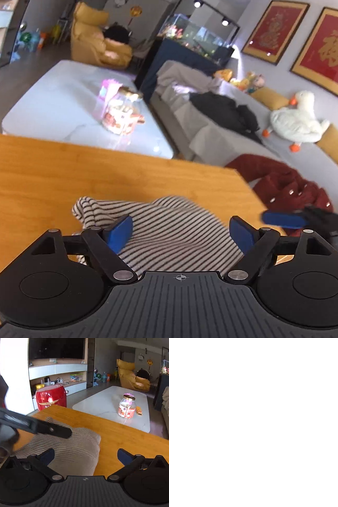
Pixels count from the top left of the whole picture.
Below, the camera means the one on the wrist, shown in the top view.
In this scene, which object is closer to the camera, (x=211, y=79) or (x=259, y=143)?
(x=259, y=143)

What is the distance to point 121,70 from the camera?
208.0 centimetres

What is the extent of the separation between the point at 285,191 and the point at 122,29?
12.114 feet

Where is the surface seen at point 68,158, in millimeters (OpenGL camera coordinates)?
(-148, 16, -261)

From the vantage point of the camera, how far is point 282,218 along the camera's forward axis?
195 millimetres

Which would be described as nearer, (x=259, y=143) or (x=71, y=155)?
(x=71, y=155)

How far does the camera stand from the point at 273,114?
4.676ft

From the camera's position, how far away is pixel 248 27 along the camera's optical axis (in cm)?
206.1

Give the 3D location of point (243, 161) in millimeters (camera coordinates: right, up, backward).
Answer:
(373, 41, -923)

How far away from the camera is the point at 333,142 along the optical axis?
1083 mm

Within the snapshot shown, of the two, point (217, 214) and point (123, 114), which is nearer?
point (217, 214)

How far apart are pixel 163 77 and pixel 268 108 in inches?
44.46

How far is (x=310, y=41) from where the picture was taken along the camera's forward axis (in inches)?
49.87

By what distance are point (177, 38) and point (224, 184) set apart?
7.438ft

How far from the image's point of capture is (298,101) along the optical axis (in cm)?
137.5

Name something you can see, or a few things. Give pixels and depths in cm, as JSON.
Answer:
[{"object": "wooden table", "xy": [50, 166], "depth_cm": 23.1}]

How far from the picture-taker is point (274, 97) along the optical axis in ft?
5.190

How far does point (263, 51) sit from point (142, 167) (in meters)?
2.376
